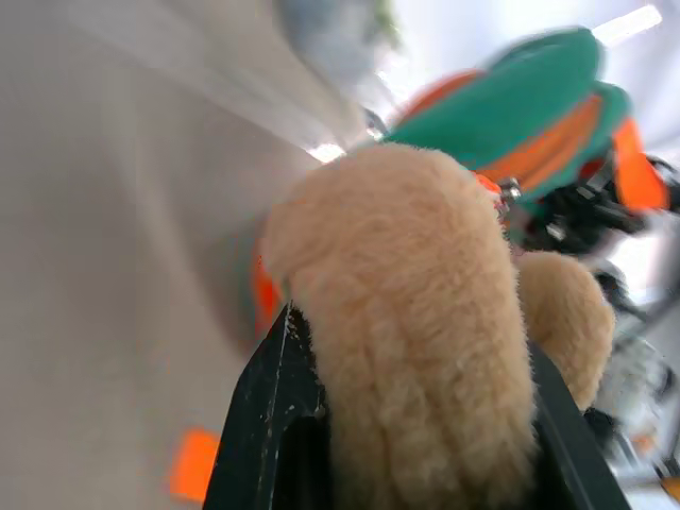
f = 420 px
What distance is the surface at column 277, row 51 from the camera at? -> Approximately 0.417 m.
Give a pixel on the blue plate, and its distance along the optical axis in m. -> I'd need a view that shows the blue plate, and this one doesn't.
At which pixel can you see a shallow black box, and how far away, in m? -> I don't see a shallow black box.
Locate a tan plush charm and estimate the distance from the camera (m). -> column 413, row 319, 0.057 m
